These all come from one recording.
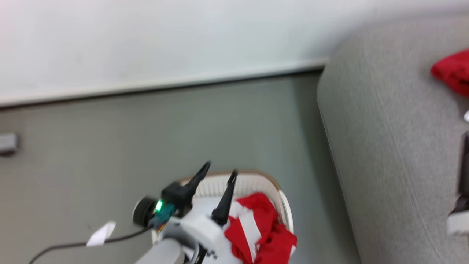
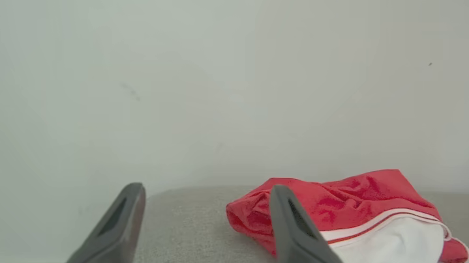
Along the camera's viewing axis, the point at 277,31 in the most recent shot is 53.2 centimetres out.
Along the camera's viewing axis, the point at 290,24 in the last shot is 53.4 centimetres out.
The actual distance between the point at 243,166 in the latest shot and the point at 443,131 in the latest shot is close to 43.9 centimetres.
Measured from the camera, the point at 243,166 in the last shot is 60.8 centimetres away.
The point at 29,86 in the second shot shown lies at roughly 46.1 centimetres from the camera.
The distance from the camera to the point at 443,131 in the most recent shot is 70.2 centimetres.
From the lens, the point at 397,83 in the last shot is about 62.5 centimetres away.
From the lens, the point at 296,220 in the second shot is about 9.1 centimetres away.
